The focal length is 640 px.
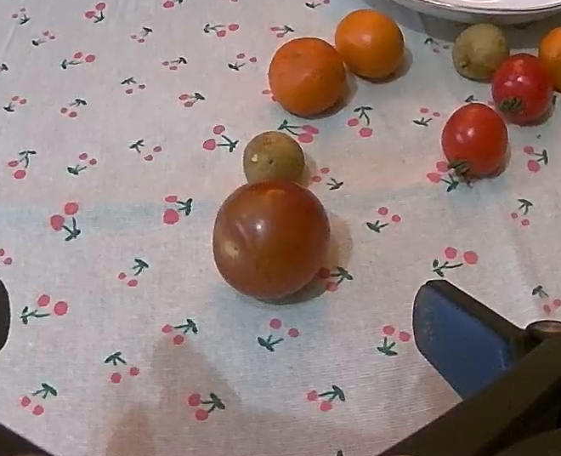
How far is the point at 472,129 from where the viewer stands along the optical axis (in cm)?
25.0

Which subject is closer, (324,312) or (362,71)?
(324,312)

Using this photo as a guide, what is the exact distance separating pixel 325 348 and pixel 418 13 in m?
0.20

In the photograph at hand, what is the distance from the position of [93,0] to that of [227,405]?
259 millimetres

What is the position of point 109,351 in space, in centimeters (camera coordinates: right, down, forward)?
(-6.1, 4.6, 22.2)

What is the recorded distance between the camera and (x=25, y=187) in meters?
0.27

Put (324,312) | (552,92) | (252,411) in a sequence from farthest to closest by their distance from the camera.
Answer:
(552,92)
(324,312)
(252,411)

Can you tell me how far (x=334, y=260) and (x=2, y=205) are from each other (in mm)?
146

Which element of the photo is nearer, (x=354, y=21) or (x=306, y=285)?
(x=306, y=285)

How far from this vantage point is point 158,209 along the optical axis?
0.26 meters

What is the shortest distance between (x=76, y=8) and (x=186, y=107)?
117 mm

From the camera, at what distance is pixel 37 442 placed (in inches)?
7.88

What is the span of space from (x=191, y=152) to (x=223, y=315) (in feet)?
0.27

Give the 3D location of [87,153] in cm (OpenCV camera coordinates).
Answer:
(-8.8, -3.3, 28.0)

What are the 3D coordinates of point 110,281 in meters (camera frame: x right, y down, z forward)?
(-0.065, 0.022, 0.240)

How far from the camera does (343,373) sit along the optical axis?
21.6cm

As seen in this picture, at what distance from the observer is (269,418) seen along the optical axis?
207 mm

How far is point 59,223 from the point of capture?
0.839 ft

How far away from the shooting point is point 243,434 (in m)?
0.20

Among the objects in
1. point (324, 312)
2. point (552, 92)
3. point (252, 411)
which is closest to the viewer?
point (252, 411)

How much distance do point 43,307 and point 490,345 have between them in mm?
177

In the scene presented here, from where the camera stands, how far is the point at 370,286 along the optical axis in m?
0.24
